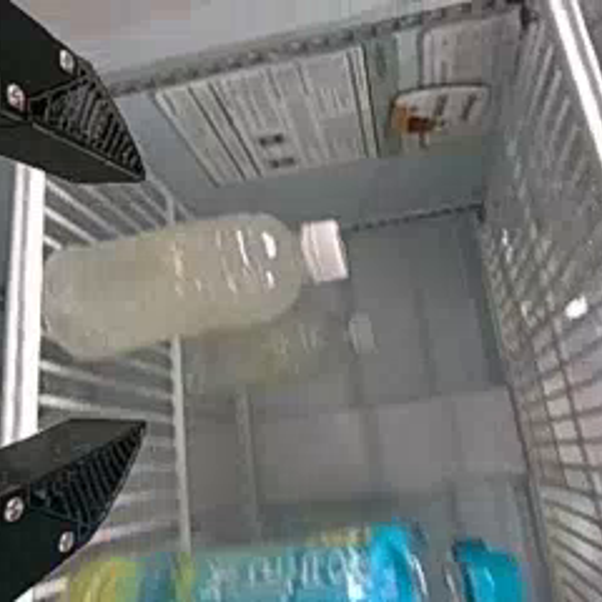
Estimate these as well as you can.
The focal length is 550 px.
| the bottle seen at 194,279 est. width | 2.2 in |
